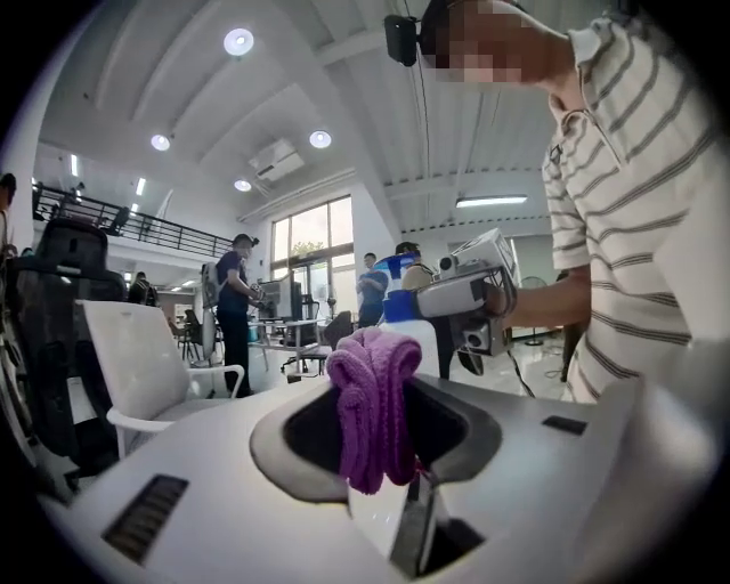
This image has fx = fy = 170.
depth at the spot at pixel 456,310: 13 cm
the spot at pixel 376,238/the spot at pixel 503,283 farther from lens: the spot at pixel 376,238
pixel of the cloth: 374,404
